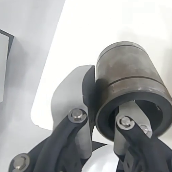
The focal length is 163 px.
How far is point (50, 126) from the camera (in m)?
0.363
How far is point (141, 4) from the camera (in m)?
0.378
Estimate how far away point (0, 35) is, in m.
0.759
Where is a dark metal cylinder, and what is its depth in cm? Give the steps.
Location: (130, 74)
Endpoints: (93, 92), (166, 87)
Size in pixels = sqrt((166 - 93)**2 + (92 - 87)**2) = 73 px
Physical size ~ 5.0 cm
Depth = focal length * physical size / size in pixels = 163 * 5.0 / 73 = 11.2 cm
